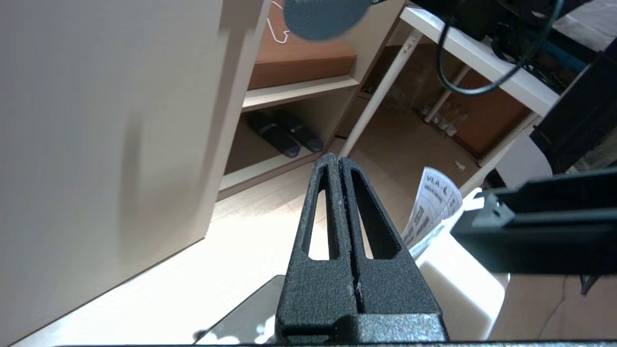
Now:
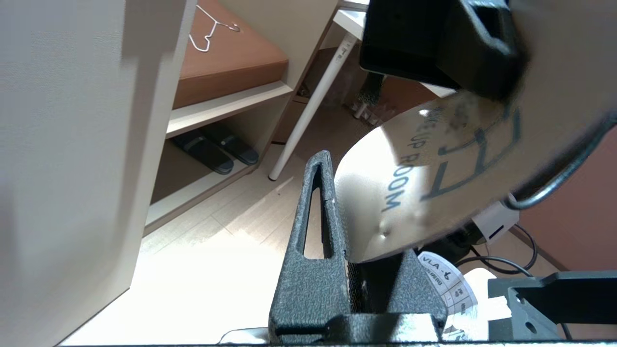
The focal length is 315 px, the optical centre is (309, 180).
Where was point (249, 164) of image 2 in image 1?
[314, 151]
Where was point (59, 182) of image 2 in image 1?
[169, 120]
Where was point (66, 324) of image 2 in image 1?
[157, 251]
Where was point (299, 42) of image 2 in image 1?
[366, 38]
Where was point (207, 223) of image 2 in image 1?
[272, 197]
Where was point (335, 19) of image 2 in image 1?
[402, 16]
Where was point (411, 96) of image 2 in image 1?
[488, 101]
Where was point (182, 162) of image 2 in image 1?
[256, 142]
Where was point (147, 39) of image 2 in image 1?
[237, 16]
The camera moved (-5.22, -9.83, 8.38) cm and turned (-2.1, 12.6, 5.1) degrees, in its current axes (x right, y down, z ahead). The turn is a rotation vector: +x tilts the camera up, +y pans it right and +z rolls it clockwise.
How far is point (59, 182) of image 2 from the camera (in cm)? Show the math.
In image 1: (169, 120)
Lens distortion: small
Without the rotation = (169, 120) rotated by (2.1, -12.6, -5.1) degrees = (67, 117)
Disparity in y = 117 - 182 = -65 px
Pixels from centre = 117 - 180 = -63 px
Depth = (focal length * move down - pixels from centre * move ahead) / disparity = (315 * (-9.83) - (-63) * 8.38) / (-65) = (-3096.45 - (-527.94)) / (-65) = -2568.51 / (-65) = 39.5 cm
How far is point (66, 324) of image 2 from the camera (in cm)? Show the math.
In image 1: (157, 251)
Lens distortion: small
Without the rotation = (157, 251) rotated by (2.1, -12.6, -5.1) degrees = (70, 267)
Disparity in y = 267 - 324 = -57 px
Pixels from centre = 267 - 180 = 87 px
Depth = (focal length * move down - pixels from centre * move ahead) / disparity = (315 * (-9.83) - 87 * 8.38) / (-57) = (-3096.45 - 729.06) / (-57) = -3825.51 / (-57) = 67.1 cm
